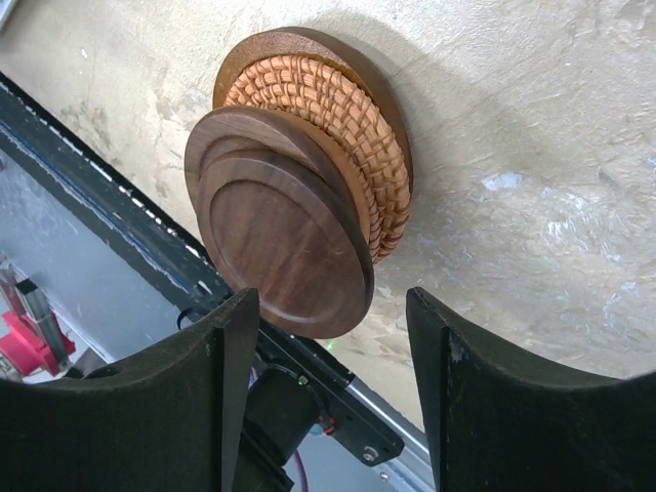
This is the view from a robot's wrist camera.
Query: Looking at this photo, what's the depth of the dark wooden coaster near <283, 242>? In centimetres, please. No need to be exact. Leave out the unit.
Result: 16
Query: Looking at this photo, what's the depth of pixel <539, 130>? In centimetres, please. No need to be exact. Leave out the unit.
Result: 15
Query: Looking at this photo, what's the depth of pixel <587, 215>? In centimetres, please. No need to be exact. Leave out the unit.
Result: 16
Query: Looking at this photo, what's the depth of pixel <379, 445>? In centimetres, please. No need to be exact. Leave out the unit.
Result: 35
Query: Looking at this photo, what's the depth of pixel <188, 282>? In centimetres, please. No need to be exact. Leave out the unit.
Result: 39
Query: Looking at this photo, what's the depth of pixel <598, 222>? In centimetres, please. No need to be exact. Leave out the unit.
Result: 16
